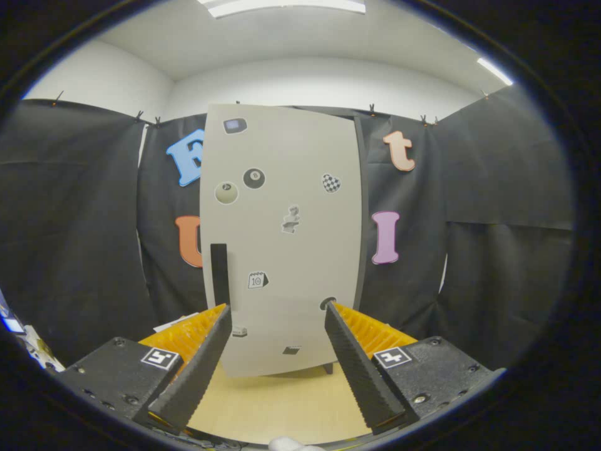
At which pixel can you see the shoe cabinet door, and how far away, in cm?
(283, 207), 38.9 cm

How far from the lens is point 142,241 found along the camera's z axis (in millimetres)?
910

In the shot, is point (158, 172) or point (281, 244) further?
point (158, 172)

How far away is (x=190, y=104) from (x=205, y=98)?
0.381 feet

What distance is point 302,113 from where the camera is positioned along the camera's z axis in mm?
401

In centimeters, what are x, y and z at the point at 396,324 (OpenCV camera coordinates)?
(64.9, 71.2, 108.0)

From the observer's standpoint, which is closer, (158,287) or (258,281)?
(258,281)

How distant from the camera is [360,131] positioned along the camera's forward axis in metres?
0.47

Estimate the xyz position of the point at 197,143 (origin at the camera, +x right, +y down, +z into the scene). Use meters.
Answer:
(-0.570, -0.553, 0.980)

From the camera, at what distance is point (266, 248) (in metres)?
0.38

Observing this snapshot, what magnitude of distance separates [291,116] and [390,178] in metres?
0.83

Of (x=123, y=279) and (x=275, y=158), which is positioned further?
(x=123, y=279)

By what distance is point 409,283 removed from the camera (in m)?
1.06

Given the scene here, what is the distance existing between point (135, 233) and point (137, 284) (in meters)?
0.34

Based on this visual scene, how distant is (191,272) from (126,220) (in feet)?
1.66

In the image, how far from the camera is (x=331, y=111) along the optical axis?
3.369 feet

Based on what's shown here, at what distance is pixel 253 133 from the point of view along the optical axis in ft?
1.16

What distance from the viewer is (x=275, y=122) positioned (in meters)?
0.37
